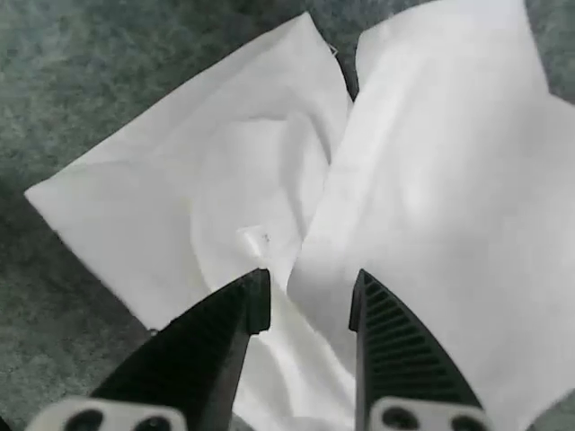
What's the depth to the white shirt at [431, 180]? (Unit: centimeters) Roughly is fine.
About 18 centimeters.
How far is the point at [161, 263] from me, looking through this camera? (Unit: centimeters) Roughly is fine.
About 18 centimeters.
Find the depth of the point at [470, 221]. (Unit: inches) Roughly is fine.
About 7 inches.
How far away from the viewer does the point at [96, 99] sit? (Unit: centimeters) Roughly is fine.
About 17 centimeters.
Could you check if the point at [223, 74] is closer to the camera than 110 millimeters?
No.
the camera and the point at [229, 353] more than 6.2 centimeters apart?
Yes.
